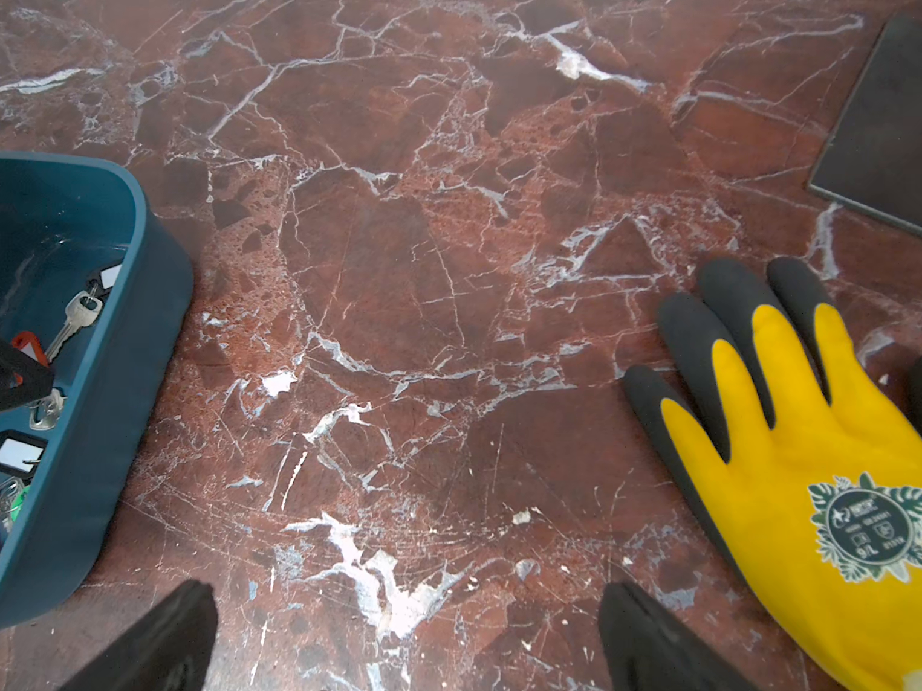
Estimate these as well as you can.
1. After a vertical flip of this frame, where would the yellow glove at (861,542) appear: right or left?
Right
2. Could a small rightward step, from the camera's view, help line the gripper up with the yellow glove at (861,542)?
Yes
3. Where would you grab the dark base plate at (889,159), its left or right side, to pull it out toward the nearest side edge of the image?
Right
